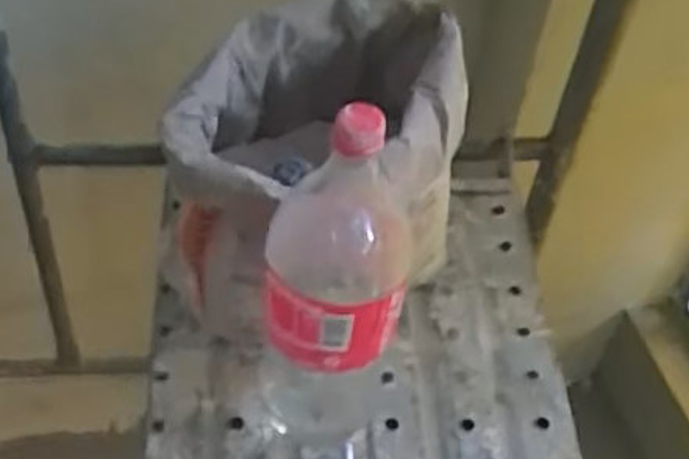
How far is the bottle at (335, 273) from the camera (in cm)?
73.3
